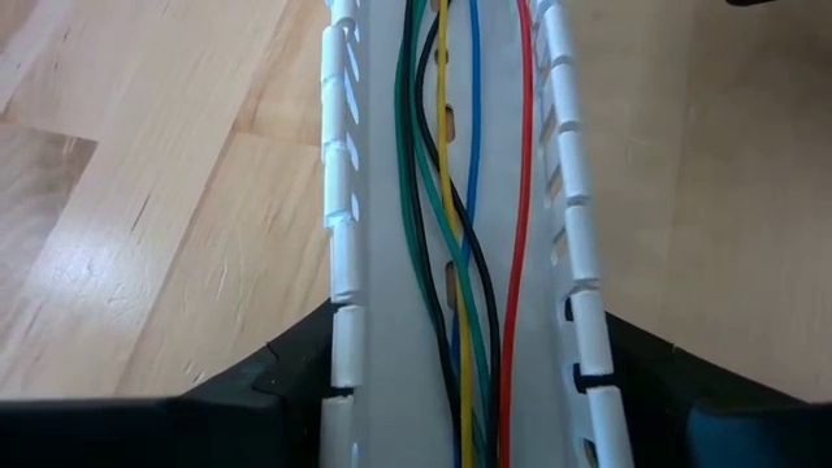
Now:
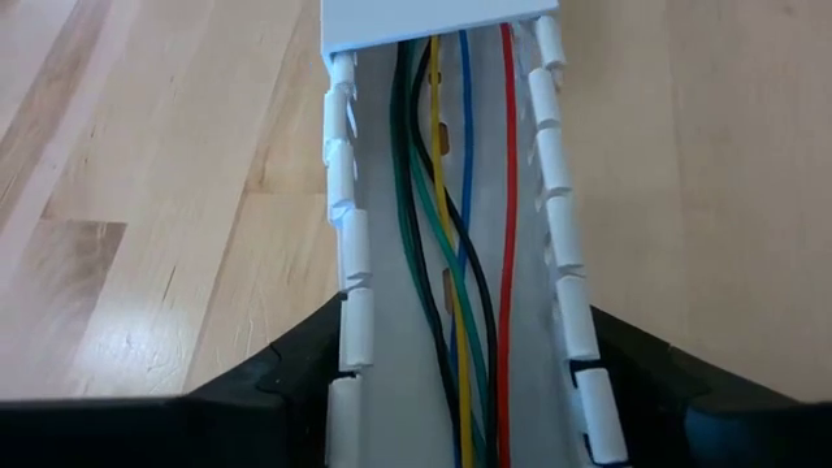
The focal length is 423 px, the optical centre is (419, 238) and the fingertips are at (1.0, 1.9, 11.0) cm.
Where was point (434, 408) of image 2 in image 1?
[435, 408]
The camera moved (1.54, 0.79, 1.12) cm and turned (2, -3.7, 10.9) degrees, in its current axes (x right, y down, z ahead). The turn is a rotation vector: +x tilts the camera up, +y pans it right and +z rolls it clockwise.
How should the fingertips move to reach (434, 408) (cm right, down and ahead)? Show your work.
Match in image 1: (435, 408)
Lens distortion: small
Corrected for the turn = (435, 408) rotated by (-2, 3.7, -10.9) degrees = (497, 418)
Parallax in x = 497 - 434 = 63 px
Pixels from centre = 497 - 419 = 78 px
Depth = (focal length * move right - pixels from centre * move ahead) / parallax = (423 * 1.54 - 78 * 1.12) / 63 = (651.42 - 87.36) / 63 = 564.06 / 63 = 9.0 cm
Right of the camera = (x - centre x) * depth / focal length = (434 - 419) * 9.0 / 423 = 0.3 cm
Down from the camera = (y - centre y) * depth / focal length = (408 - 238) * 9.0 / 423 = 3.6 cm
From the fingertips = (right, down, depth) - fingertips = (0.3, 3.6, 9.0) - (1.0, 1.9, 11.0) = (-0.7, 1.7, -2.0) cm
Between the fingers? yes
